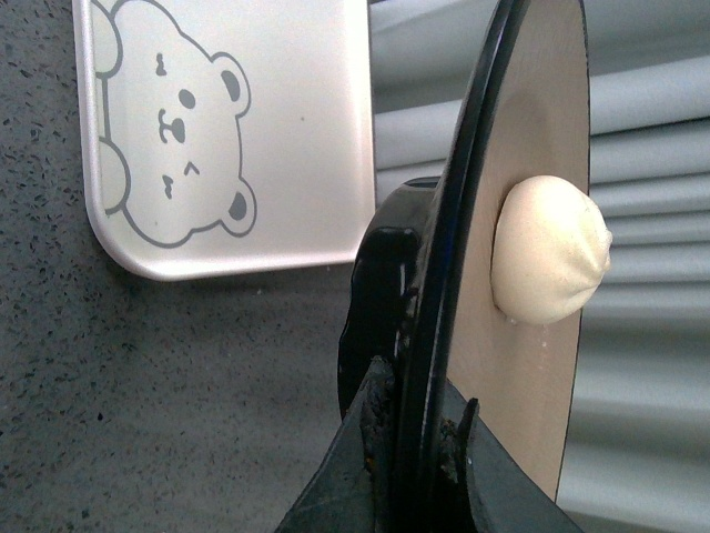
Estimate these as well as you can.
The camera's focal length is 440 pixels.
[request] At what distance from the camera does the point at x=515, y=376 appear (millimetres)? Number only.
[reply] 195
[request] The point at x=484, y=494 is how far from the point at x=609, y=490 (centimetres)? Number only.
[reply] 41.2
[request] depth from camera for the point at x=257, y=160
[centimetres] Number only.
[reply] 27.6
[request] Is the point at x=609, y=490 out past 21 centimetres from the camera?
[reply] Yes.
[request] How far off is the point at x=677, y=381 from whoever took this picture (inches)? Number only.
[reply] 14.5
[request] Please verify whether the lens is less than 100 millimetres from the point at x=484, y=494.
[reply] Yes.
